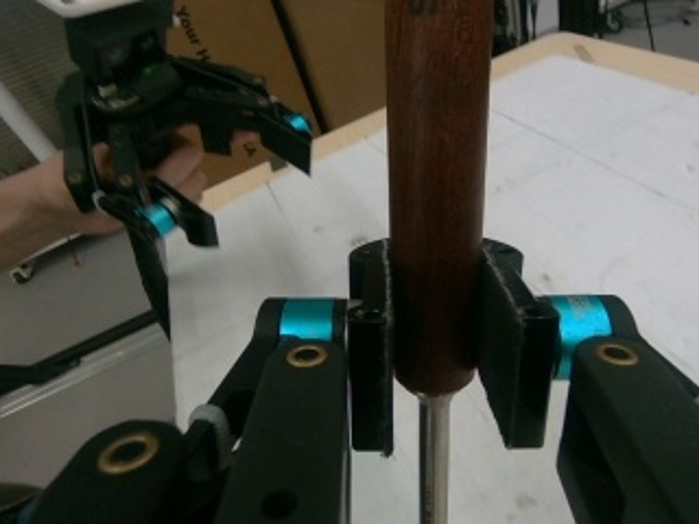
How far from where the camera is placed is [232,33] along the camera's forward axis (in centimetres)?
169.9

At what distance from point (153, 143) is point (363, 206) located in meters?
0.20

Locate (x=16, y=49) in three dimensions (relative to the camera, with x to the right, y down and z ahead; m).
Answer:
(-1.443, -0.927, 2.155)

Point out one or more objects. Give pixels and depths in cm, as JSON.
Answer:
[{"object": "ladle", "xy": [440, 164], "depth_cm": 7.7}]

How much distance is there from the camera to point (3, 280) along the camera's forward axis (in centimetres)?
213.5

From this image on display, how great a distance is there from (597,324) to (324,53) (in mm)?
1831

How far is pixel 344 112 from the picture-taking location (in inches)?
73.59

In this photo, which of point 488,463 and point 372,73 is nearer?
point 488,463

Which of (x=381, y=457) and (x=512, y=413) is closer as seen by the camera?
(x=512, y=413)

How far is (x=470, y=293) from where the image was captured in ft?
0.28

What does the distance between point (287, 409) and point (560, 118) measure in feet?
1.55

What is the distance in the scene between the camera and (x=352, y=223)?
0.43 meters

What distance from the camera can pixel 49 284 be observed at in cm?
196.2

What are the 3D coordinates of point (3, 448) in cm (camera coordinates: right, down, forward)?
(-92.2, 49.9, 133.0)

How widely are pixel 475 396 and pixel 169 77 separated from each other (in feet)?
0.84

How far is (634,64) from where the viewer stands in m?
0.52

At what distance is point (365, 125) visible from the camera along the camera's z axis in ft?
1.99

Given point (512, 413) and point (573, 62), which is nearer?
point (512, 413)
